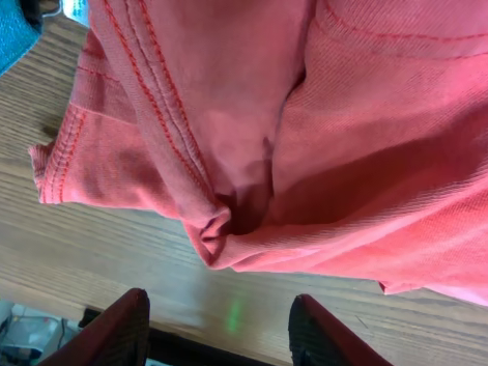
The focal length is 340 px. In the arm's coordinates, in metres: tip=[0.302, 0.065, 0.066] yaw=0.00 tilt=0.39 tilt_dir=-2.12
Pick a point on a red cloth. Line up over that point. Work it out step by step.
Red cloth: at (325, 128)
Where the gripper would land: (250, 173)
Offset right in the image ≈ 0.024 m
Offset up in the image ≈ 0.026 m
Image right, in the arm's axes = (cos(yaw), sin(yaw)) = (cos(0.00), sin(0.00)) = (1.000, 0.000)
Image up, in the arm's axes = (-sin(yaw), cos(yaw)) = (0.000, 1.000)
Move = offset right × image right + offset up × image up = 0.024 × (1.000, 0.000) + 0.026 × (0.000, 1.000) = (0.024, 0.026) m
New position = tip + move = (0.302, 0.065) + (0.024, 0.026) = (0.326, 0.091) m
Distance to move = √(0.024² + 0.026²) = 0.035 m
Lined up to begin with (within 0.02 m)? 0.035 ≥ 0.02, so no
